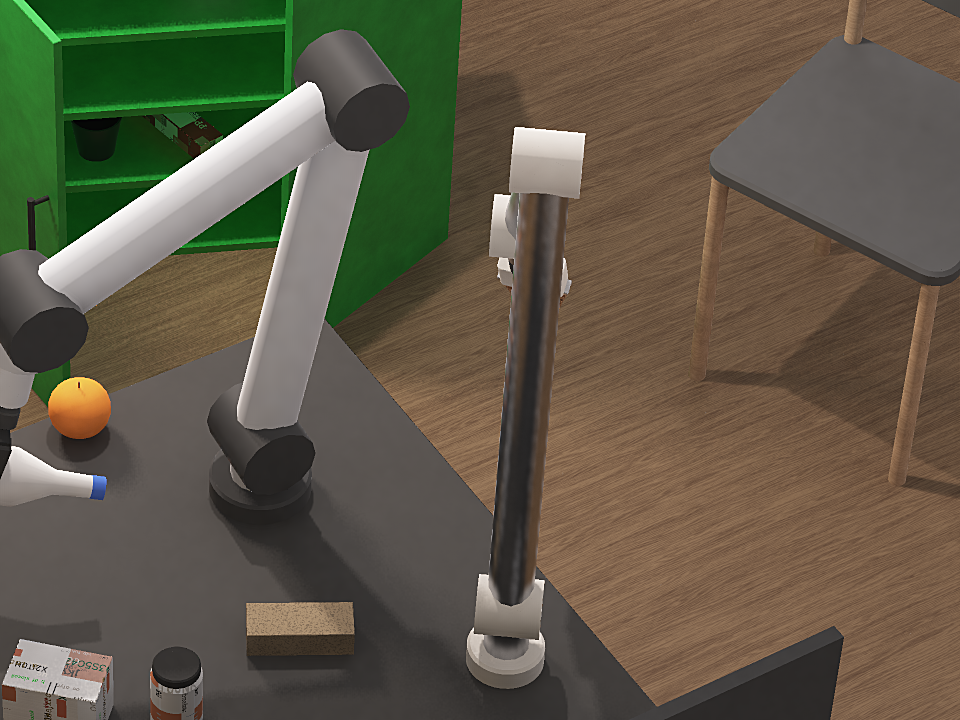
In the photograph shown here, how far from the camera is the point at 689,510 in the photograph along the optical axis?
6438mm

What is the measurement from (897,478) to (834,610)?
0.968ft

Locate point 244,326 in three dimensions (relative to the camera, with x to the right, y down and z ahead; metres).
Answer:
(-0.383, -0.054, 6.686)

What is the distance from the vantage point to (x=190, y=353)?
6634 mm

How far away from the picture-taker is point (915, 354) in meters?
6.301

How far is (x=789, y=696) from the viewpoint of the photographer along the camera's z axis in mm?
4768

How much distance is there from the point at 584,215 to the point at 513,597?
1859mm

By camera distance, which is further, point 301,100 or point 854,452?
point 854,452

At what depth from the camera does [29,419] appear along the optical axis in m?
6.509

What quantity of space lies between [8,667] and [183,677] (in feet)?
0.895

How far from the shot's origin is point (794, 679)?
4750 mm

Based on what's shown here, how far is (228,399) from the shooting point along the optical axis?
17.650 feet

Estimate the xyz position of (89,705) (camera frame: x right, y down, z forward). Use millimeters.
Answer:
(-481, 426, 5066)

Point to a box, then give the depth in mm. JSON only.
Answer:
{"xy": [300, 628], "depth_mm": 5234}

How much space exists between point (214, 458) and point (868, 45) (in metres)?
1.602

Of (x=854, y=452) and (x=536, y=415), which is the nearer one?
(x=536, y=415)

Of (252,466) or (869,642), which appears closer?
(252,466)

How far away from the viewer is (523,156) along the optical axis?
477.4 cm
